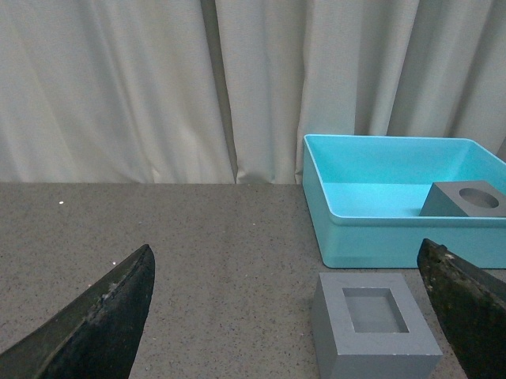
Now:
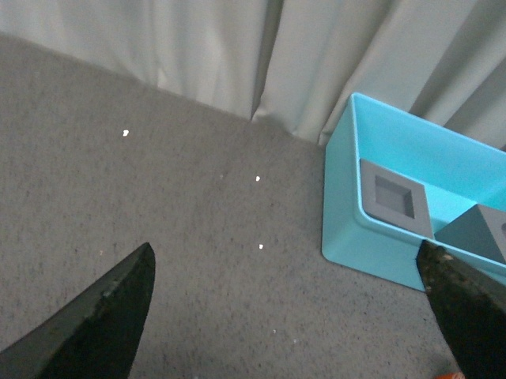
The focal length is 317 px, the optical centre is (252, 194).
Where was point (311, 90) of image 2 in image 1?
[272, 144]
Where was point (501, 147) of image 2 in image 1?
[442, 135]
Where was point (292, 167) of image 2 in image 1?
[279, 208]
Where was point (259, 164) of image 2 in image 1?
[252, 213]
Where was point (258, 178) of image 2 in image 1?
[254, 224]
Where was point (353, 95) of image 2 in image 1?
[305, 136]
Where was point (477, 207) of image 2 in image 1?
[434, 184]
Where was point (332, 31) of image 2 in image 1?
[270, 98]
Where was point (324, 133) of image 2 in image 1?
[297, 174]
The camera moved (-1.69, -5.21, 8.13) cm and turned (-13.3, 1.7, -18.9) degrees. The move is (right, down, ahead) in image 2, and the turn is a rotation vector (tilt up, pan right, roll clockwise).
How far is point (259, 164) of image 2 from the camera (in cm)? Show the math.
Match in image 1: (252, 213)
Lens distortion: small
Without the rotation = (252, 213) rotated by (13.3, -1.7, 18.9) degrees = (249, 138)
Disparity in y = 138 - 164 = -26 px
Pixels from centre = 138 - 194 = -56 px
Depth = (focal length * move down - pixels from centre * move ahead) / disparity = (317 * (-5.21) - (-56) * 8.13) / (-26) = (-1651.57 - (-455.28)) / (-26) = -1196.29 / (-26) = 46.0 cm
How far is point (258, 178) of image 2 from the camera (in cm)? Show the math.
Match in image 1: (254, 224)
Lens distortion: small
Without the rotation = (254, 224) rotated by (13.3, -1.7, 18.9) degrees = (247, 149)
Disparity in y = 149 - 178 = -29 px
Pixels from centre = 149 - 194 = -45 px
Depth = (focal length * move down - pixels from centre * move ahead) / disparity = (317 * (-5.21) - (-45) * 8.13) / (-29) = (-1651.57 - (-365.85)) / (-29) = -1285.72 / (-29) = 44.3 cm
